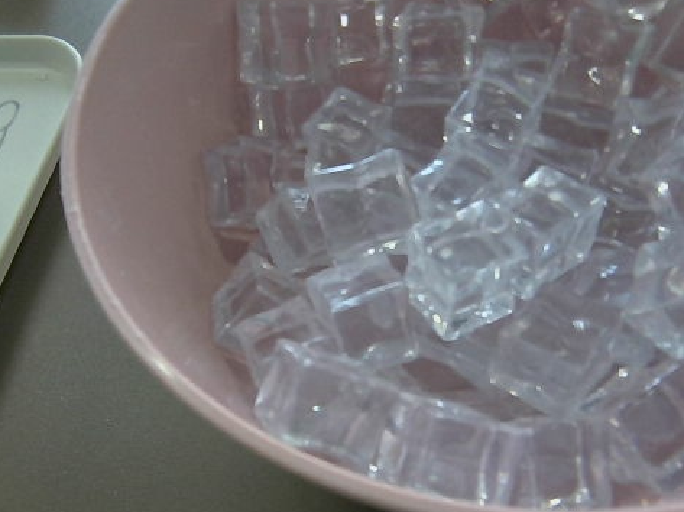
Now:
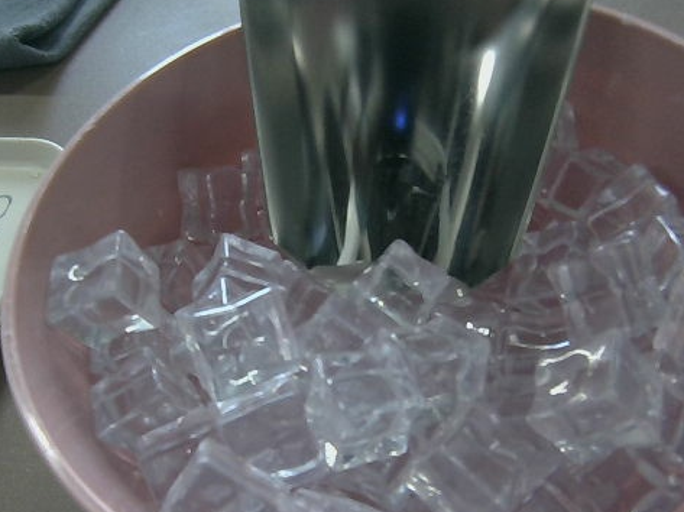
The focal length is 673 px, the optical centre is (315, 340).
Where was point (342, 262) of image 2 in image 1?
moved
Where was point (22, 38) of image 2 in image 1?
out of view
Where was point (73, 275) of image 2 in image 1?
moved
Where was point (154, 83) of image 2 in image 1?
out of view
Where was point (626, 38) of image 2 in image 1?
out of view
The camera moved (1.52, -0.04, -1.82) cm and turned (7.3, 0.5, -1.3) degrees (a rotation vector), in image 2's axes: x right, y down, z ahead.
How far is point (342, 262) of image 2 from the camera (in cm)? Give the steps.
Match in image 1: it moved, so can't triangulate
Estimated depth ≈ 19.5 cm
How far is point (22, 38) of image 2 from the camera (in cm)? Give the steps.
Match in image 1: out of view, so can't triangulate
Estimated depth ≈ 38.7 cm
